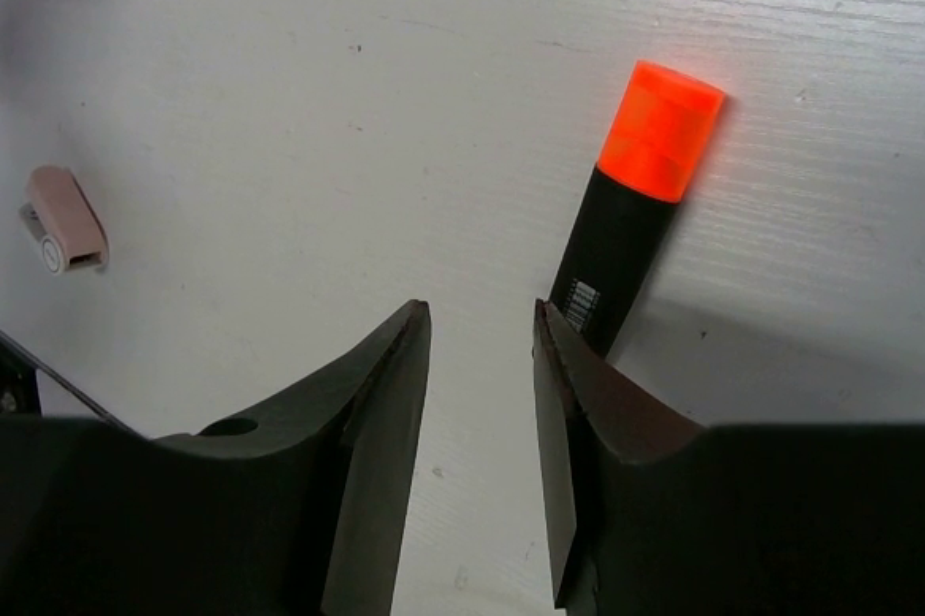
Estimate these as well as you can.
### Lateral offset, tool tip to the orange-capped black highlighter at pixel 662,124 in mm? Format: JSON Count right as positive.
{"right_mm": 48}

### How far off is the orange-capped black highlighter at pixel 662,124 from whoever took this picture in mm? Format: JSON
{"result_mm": 169}

